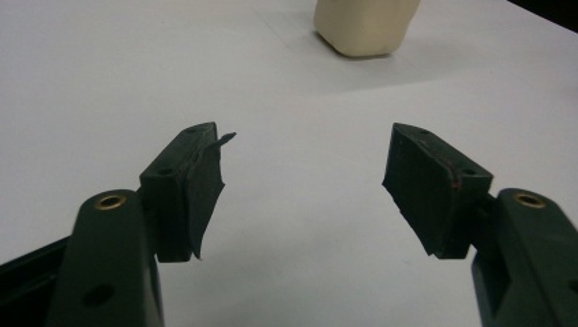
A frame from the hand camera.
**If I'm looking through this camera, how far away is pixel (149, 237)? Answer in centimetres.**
About 6.7 cm.

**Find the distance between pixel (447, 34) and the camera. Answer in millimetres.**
About 394 mm.

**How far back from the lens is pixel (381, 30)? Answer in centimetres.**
About 28.2 cm.

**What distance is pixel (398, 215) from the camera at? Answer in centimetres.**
About 17.2 cm.

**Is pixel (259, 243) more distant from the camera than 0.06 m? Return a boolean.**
True

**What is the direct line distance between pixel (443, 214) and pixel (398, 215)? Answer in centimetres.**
About 9.6 cm.

